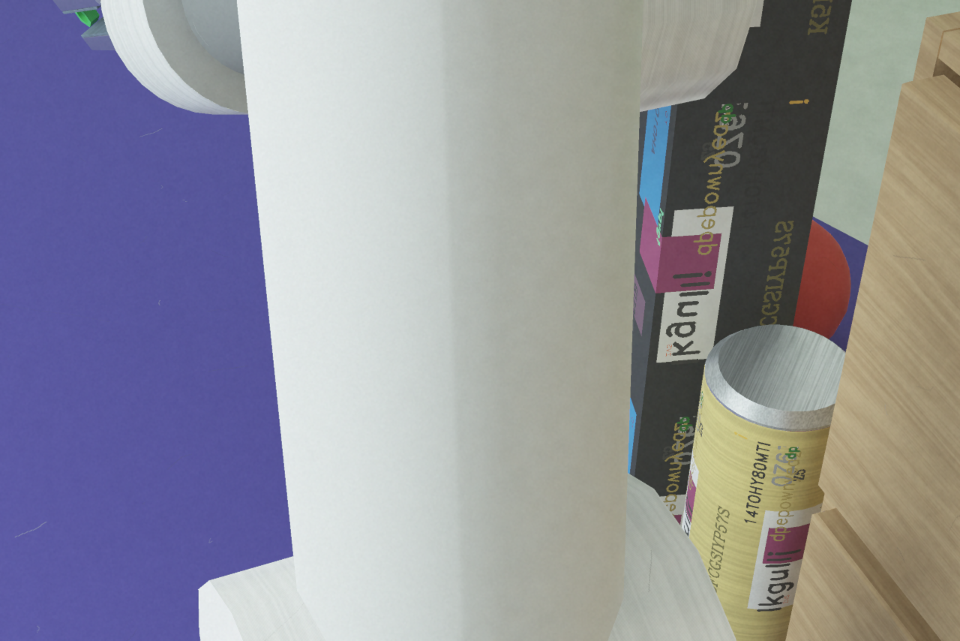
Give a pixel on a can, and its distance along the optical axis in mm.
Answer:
(760, 468), 555 mm

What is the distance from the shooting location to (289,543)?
2.215ft

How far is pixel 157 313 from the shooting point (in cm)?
78.9

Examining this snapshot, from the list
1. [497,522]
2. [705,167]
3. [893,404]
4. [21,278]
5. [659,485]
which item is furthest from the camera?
[21,278]

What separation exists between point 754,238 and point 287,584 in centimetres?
25.7

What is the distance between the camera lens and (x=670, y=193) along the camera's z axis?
22.09 inches

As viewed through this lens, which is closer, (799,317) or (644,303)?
(644,303)

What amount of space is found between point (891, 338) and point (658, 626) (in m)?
0.11

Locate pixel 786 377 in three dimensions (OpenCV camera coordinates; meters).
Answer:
(0.101, 0.019, 0.556)

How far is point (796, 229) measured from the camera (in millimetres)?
579

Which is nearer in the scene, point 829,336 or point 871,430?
point 871,430

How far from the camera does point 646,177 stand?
588 mm

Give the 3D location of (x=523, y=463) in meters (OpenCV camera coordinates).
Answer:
(0.008, 0.028, 0.325)

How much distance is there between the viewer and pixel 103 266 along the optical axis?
2.681 feet

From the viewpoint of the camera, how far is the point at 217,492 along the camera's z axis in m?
0.70

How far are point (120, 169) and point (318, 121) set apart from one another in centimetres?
61.6

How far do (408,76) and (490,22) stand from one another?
0.054 ft

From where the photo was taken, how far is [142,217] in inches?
33.46
